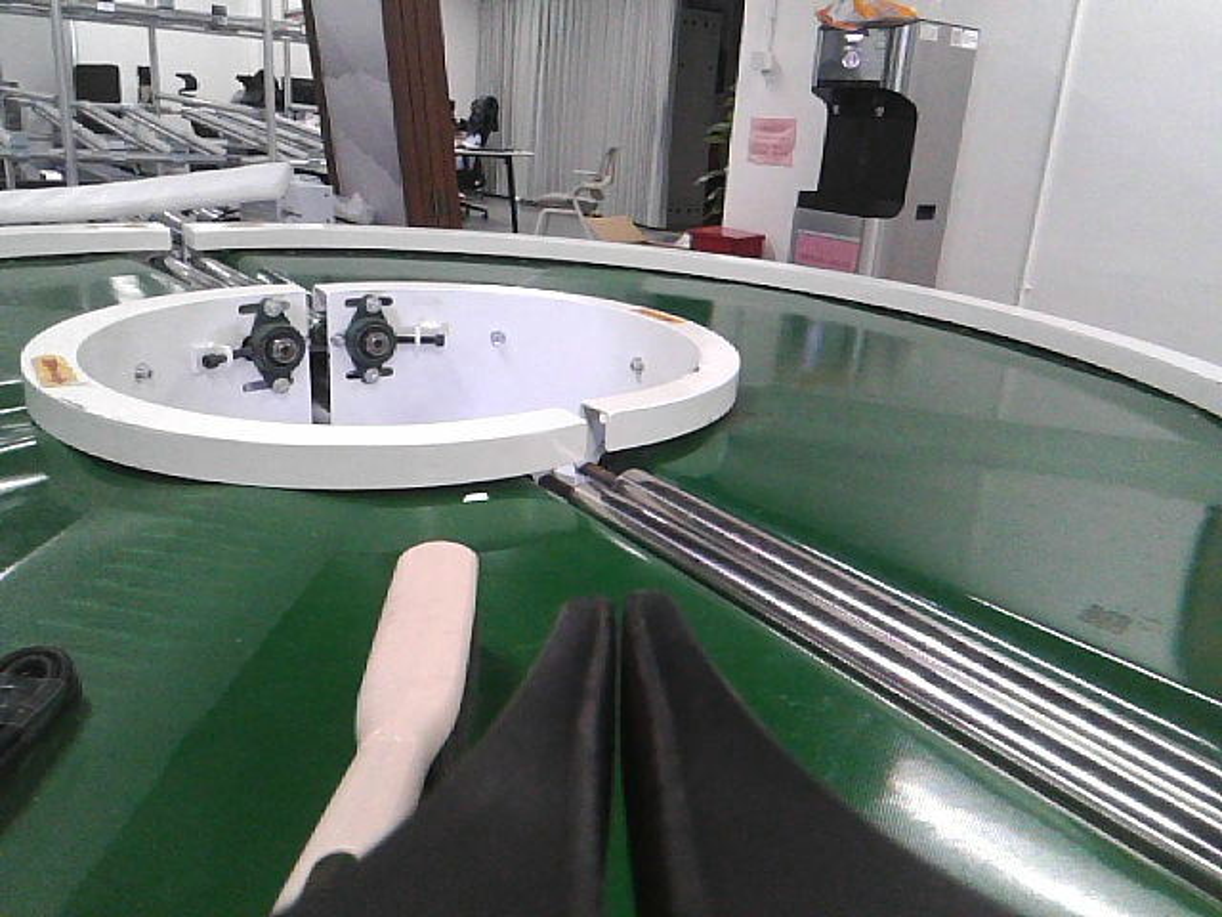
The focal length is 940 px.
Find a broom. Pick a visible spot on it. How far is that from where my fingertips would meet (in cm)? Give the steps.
Where the fingertips would meet: at (614, 659), depth ≈ 12.0 cm
Broom: at (411, 669), depth ≈ 34.4 cm
Forward = object depth - fingertip depth = 34.4 - 12.0 = 22.4 cm
Right of the fingertips ≈ -7.4 cm
Down from the fingertips ≈ 5.9 cm
Straight-line distance = √(forward² + right² + down²) = √(22.4² + (-7.4)² + 5.9²) = 24.3 cm
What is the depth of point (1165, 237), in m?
2.948
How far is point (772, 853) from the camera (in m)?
0.065
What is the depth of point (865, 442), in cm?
81.6
